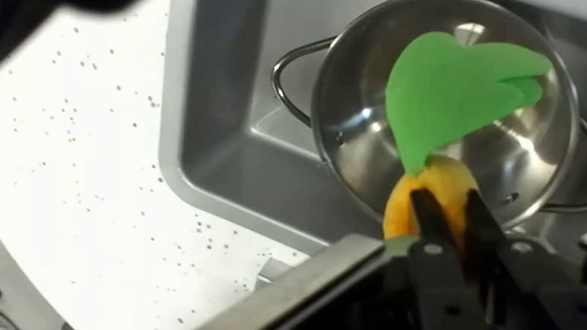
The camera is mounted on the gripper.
I want to know how far the point at column 322, row 5 is from the camera.
0.318 m
Next, the distance between the point at column 574, row 326 and the point at column 41, row 82.
0.356 m
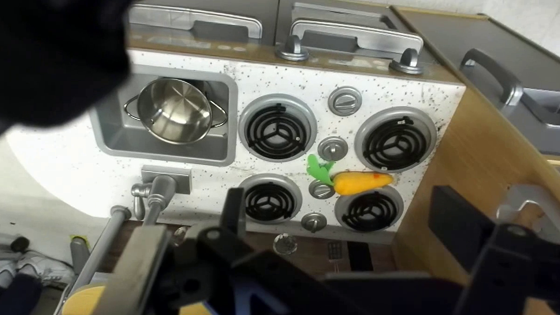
I want to know how far the point at column 466, row 259 is from the camera.
0.128 m
Next, the distance between the point at column 323, row 136 and the carrot at column 362, row 183.
0.115 m
